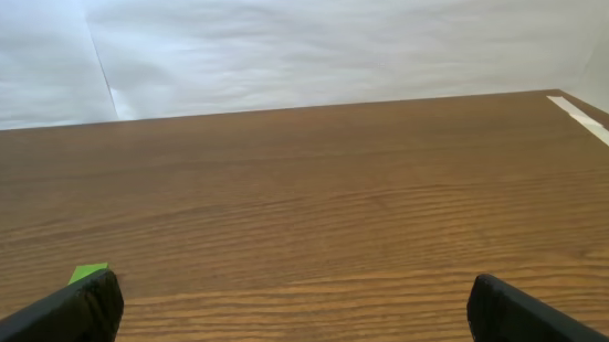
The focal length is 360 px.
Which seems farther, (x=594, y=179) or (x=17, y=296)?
(x=594, y=179)

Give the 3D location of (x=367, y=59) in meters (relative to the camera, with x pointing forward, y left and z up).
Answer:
(0.605, -0.104, 0.185)

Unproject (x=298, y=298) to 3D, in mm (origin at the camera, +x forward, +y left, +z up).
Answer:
(300, 5, -107)

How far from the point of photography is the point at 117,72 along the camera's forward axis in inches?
22.35

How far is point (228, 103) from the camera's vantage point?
0.619 m

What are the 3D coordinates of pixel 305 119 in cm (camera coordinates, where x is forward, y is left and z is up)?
(59.1, -0.1, 8.3)

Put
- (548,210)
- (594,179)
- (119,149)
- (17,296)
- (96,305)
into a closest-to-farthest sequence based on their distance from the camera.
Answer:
(96,305) < (17,296) < (548,210) < (594,179) < (119,149)

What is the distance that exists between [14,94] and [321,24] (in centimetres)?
50.2

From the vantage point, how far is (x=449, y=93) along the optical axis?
658 mm

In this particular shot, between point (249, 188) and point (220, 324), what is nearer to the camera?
point (220, 324)

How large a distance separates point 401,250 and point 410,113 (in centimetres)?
31.8

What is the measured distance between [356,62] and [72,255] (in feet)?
1.595

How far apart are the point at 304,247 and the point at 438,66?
440 mm

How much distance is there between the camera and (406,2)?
1.847ft

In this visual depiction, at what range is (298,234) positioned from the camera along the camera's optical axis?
14.41 inches

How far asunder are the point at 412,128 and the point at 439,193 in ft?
0.538

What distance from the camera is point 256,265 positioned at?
13.04 inches

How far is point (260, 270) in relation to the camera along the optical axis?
0.326 meters

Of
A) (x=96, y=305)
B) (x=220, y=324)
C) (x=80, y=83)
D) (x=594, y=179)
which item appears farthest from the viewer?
(x=80, y=83)

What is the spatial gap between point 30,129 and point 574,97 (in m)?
0.928

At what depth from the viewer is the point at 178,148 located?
523 millimetres

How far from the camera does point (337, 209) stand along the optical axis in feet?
1.309

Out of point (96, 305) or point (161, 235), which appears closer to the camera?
point (96, 305)
